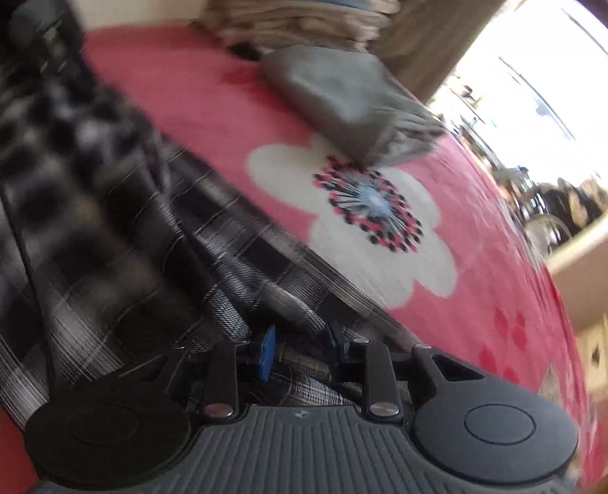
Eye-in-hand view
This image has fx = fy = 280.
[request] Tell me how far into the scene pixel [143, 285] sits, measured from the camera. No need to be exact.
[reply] Approx. 6 in
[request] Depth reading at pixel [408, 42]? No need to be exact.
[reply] Approx. 46 in
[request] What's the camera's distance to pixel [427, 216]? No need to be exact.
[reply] Approx. 13 in
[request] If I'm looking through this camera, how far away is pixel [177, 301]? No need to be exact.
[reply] Approx. 6 in
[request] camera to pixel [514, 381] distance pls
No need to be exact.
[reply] Approx. 10 in
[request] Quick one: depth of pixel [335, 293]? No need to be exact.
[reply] Approx. 8 in
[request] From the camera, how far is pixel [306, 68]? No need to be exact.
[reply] Approx. 13 in
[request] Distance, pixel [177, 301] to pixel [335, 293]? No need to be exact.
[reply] Approx. 4 in
